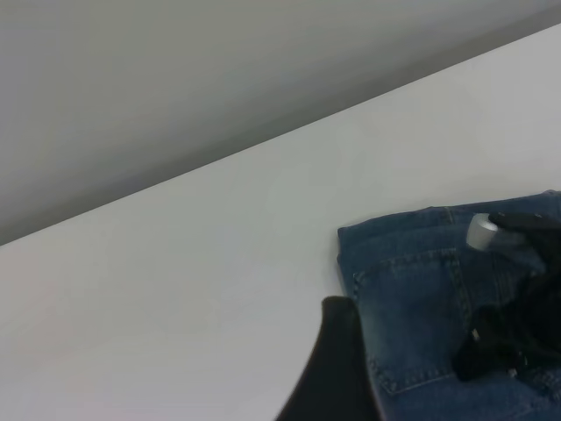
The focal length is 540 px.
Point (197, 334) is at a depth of 56.3 cm.
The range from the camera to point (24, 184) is 65.3 cm.
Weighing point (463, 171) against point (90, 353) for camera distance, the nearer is point (90, 353).
